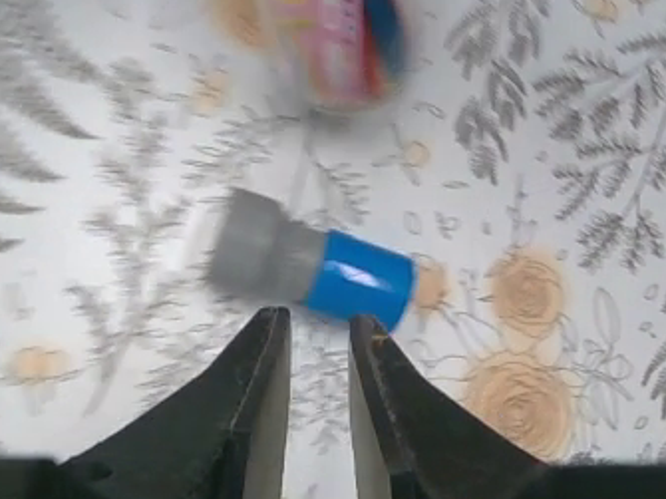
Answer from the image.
Is it the point at (237, 370) or the point at (663, 325) that's closer to the camera? Tell me briefly.
Answer: The point at (237, 370).
Tell me the distance from the viewpoint to the point at (50, 398). Round it. Tell me briefly.
Answer: Approximately 25 centimetres.
Of the two, the point at (122, 166) and the point at (418, 492), which is closest to the camera? Answer in a sentence.
Answer: The point at (418, 492) is the nearer one.
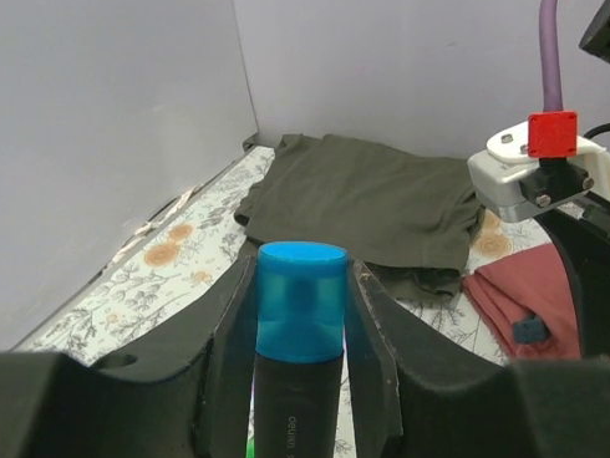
Is it the point at (60, 123) or the point at (173, 64) that's closer to the camera? Tell me briefly.
Answer: The point at (60, 123).
Tell me the distance from the viewpoint to the point at (403, 188). Round it. Tell me briefly.
Answer: Approximately 54 centimetres.
Of the two, the point at (315, 443) and the point at (309, 167), which is closest to the camera? Answer in a sentence.
Answer: The point at (315, 443) is the nearer one.
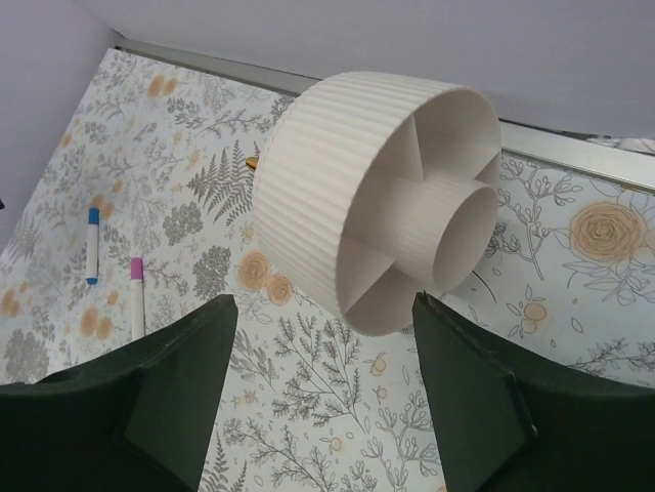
Is it the point at (69, 130) or the point at (395, 92) that's closer to the camera? Tell me briefly.
Answer: The point at (395, 92).
Tell me the distance from the viewpoint to the point at (143, 196). Round it. Tell me briefly.
Answer: Approximately 54 centimetres.
Of the two, the point at (499, 361) and the point at (382, 472), which is closest to the camera? Answer in a sentence.
Answer: The point at (499, 361) is the nearer one.
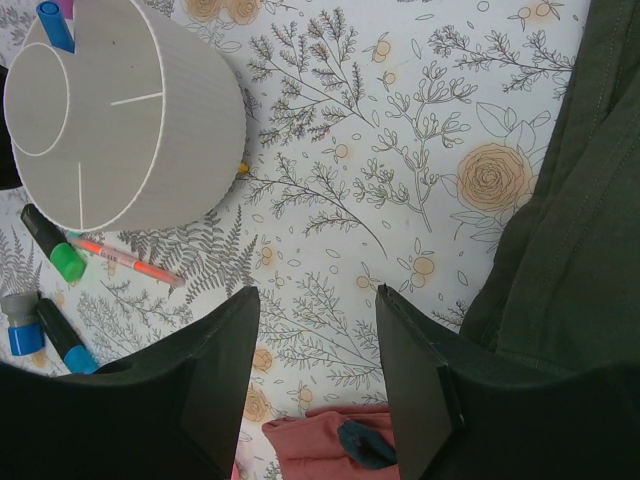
Is it the point at (304, 388) or the point at (5, 262) that's closer to the camera? Tell me briefly.
Answer: The point at (304, 388).
Tell me the distance from the viewpoint to the point at (352, 393). Round it. Tell me briefly.
Answer: Approximately 27 centimetres.
Of the two, the point at (553, 42) and the point at (250, 440), which is closest to the camera? Answer in a sentence.
Answer: The point at (553, 42) is the nearer one.
